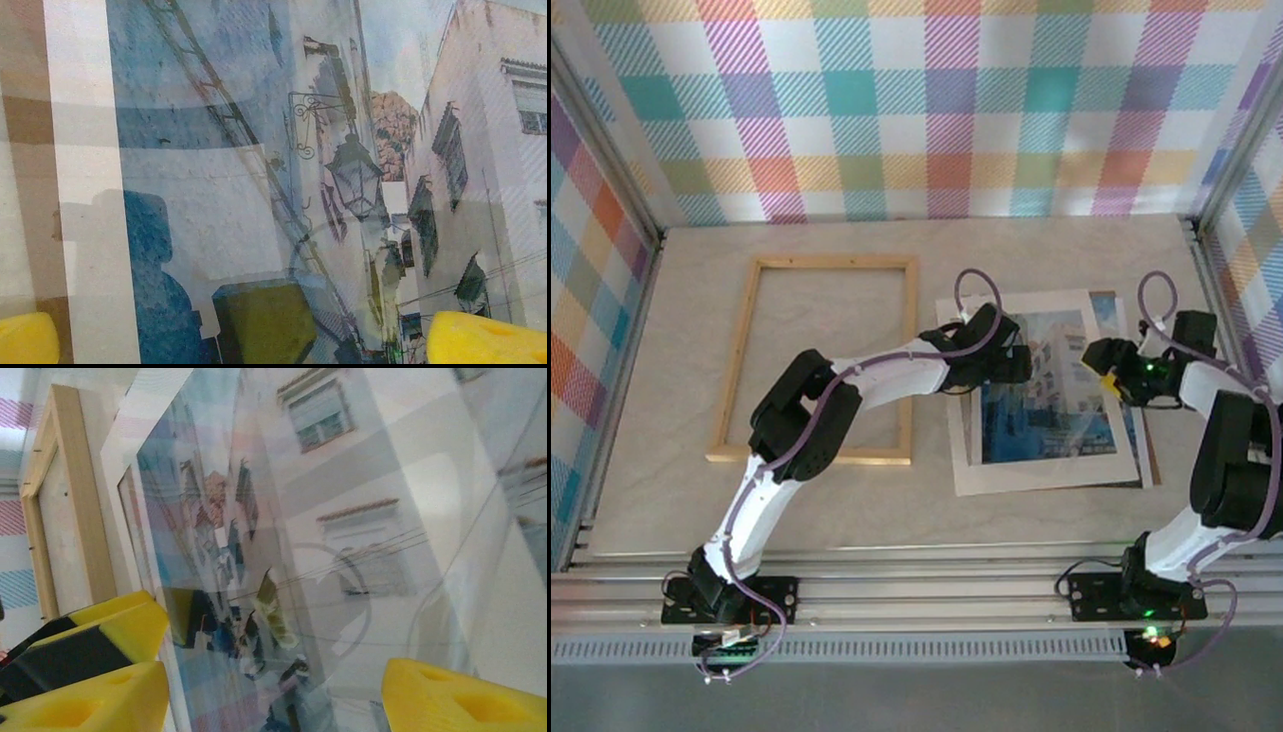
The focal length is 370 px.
How much further along its pointing direction must the tool tip go to reach the level of the brownish strip at (11, 58)?
[a] 58 mm
[b] 34 mm
[c] 168 mm
[d] 99 mm

b

What left-right shift would put the TCP in line with the brownish strip at (11, 58)?
[a] right 60 mm
[b] left 60 mm

b

up or down in the cam view to aim at the brownish strip at (11, 58)
[a] down
[b] up

b

